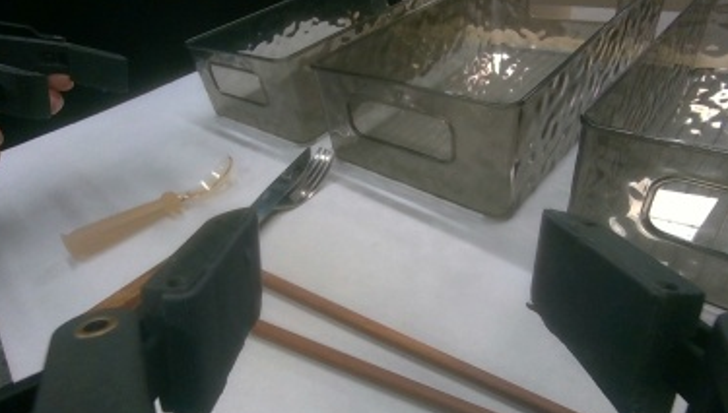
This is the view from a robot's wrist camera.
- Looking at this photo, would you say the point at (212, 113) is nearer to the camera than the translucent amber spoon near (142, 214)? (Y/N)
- N.
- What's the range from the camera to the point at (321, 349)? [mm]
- Approx. 201 millimetres.
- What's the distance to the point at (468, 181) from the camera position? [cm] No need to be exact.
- Approx. 25 centimetres.
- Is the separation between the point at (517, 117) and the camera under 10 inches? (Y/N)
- Y.
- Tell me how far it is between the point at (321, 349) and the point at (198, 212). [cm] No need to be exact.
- Approx. 16 centimetres.
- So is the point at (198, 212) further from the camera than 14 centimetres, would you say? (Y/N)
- Y.
